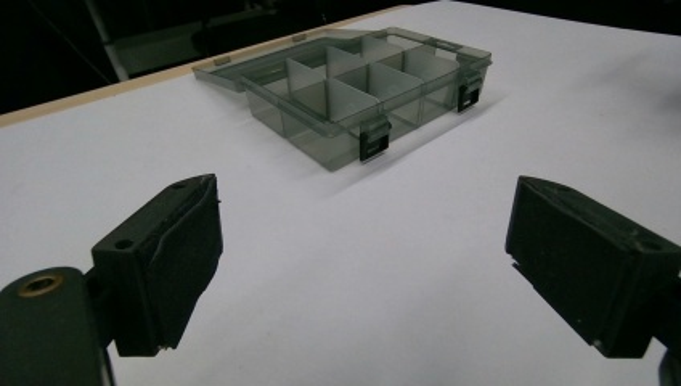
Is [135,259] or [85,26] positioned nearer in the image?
[135,259]

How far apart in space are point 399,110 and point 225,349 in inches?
8.00

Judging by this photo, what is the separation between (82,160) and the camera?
285 mm

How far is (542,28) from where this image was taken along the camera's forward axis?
0.51 metres

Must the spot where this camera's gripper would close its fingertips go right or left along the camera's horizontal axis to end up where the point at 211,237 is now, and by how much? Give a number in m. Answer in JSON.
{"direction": "left", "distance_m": 0.044}

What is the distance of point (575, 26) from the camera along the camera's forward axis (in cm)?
50.7

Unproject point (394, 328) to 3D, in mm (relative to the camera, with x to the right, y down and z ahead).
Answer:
(25, 64, 165)

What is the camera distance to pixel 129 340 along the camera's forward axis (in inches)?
2.72

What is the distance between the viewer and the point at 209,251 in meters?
0.09

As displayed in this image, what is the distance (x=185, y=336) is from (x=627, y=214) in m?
0.26

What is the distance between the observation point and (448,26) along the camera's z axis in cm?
53.1

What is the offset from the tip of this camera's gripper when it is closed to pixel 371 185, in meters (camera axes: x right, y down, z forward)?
(0.012, -0.013, 0.134)

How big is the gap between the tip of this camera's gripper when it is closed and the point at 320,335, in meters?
0.08

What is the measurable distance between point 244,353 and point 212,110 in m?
0.26

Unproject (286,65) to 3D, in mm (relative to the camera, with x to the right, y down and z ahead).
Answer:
(-52, -122, 332)

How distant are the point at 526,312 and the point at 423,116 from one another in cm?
18.1

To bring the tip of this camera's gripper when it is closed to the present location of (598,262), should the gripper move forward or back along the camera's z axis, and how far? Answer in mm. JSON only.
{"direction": "back", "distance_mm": 43}

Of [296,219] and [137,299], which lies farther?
[296,219]

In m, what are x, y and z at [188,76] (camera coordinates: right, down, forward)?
(-0.183, -0.140, 0.418)

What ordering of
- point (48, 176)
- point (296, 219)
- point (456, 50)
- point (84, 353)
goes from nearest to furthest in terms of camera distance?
point (84, 353) < point (296, 219) < point (48, 176) < point (456, 50)

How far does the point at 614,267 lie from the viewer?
6.7cm

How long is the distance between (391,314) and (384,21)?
51.6 cm

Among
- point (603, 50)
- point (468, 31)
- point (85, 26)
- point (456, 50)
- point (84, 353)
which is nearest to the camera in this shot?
point (84, 353)

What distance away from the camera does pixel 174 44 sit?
4.695 feet

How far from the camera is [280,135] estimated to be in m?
0.30

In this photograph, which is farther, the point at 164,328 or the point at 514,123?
the point at 514,123

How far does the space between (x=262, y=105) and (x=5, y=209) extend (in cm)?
19.7
